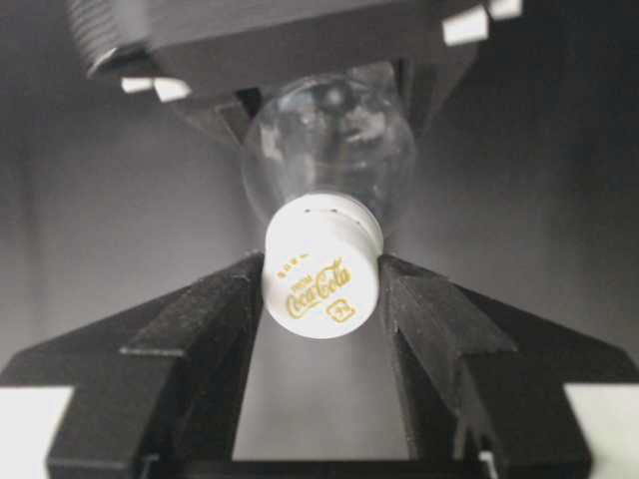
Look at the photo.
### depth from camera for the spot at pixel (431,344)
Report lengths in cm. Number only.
11.1

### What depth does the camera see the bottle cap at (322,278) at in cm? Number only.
15.6

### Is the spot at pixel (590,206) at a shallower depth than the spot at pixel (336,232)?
no

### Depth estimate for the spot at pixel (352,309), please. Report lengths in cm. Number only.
16.1

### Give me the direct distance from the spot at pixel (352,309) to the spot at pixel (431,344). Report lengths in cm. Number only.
5.1

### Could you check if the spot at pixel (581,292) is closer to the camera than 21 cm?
no

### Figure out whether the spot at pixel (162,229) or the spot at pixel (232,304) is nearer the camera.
spot at pixel (232,304)

